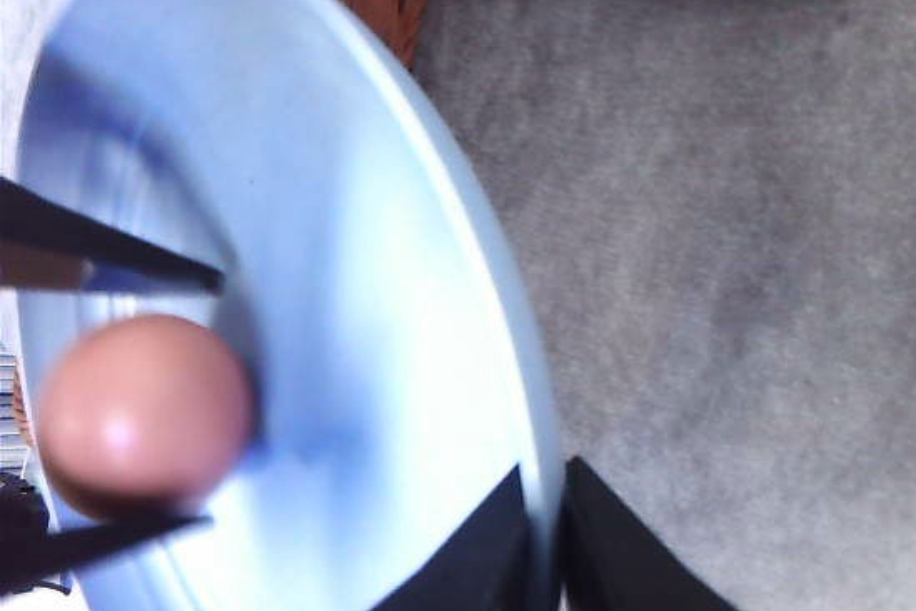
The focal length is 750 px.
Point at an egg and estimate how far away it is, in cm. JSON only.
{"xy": [145, 404], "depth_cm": 16.8}
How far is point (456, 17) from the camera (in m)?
0.287
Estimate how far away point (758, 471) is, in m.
0.199
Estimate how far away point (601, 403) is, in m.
0.231
